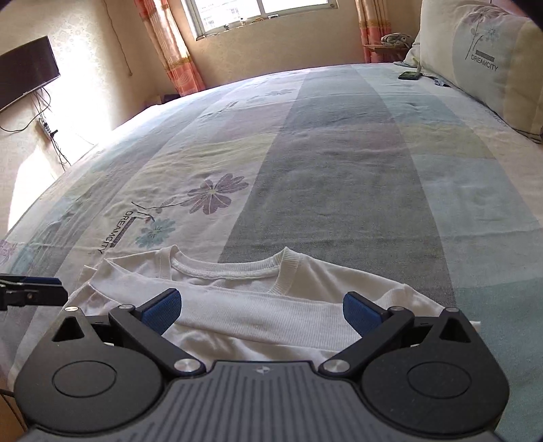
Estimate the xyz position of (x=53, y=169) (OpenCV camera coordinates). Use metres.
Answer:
(-1.573, -0.479, 1.361)

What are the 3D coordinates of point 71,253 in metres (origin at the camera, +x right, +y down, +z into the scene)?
(-0.369, 0.038, 0.383)

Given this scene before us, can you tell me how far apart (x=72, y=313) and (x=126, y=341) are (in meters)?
0.027

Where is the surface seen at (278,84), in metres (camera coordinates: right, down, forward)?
(0.064, -0.627, 0.932)

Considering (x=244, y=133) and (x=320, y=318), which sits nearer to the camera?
(x=320, y=318)

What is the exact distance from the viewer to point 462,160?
11.47 inches

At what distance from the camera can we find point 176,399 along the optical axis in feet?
0.144

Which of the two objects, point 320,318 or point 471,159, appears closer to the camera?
point 320,318

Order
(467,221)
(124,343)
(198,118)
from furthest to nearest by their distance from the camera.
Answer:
(198,118) → (467,221) → (124,343)

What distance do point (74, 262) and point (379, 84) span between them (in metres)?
0.947

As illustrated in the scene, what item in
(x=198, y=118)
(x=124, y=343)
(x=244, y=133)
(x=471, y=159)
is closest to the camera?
(x=124, y=343)

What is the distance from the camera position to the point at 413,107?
1.509 ft

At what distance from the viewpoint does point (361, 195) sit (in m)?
0.294

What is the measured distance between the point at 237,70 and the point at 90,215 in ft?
7.393

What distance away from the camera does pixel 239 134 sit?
1.789 ft

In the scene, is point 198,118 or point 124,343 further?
point 198,118

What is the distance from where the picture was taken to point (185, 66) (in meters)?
1.996

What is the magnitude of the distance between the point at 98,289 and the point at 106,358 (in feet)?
0.924

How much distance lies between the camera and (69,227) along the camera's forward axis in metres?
0.471

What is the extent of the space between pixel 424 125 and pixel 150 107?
5.812 feet

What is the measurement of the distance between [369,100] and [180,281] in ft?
1.945

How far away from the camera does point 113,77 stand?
177.8 cm

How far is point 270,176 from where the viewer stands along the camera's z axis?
1.228 ft
